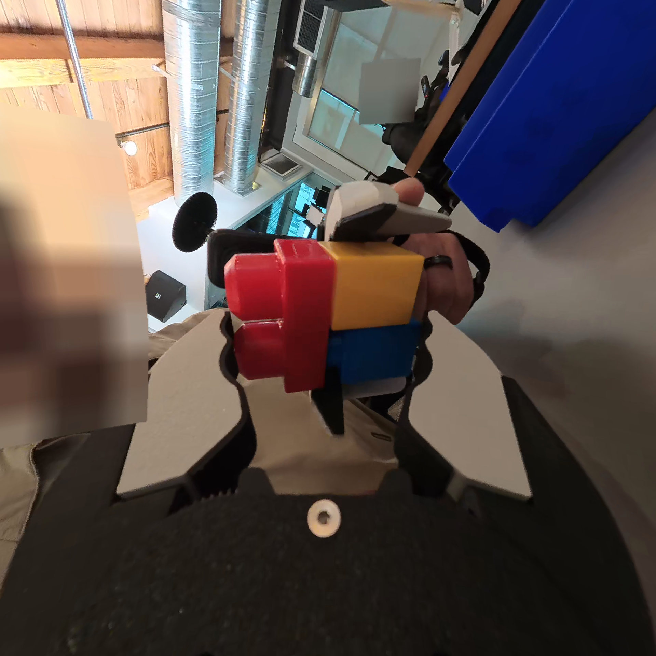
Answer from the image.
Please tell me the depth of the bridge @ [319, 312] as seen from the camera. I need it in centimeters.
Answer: 11.3 cm
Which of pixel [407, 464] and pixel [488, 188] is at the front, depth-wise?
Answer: pixel [407, 464]
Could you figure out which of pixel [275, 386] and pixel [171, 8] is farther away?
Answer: pixel [171, 8]
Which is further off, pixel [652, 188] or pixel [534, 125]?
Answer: pixel [534, 125]
